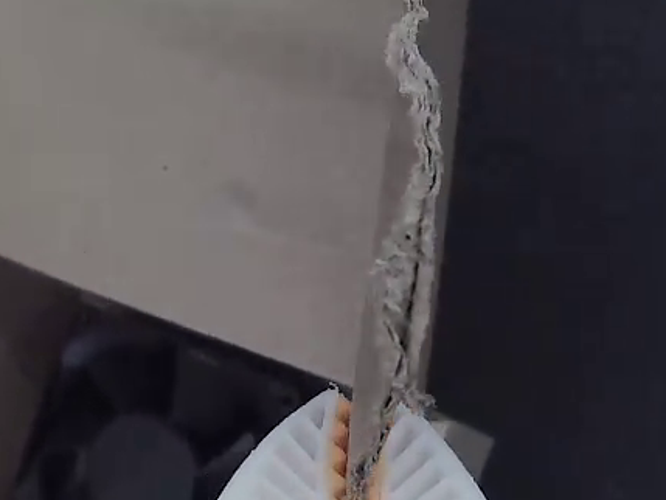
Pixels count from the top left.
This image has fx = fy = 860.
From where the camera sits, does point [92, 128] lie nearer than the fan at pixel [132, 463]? Yep
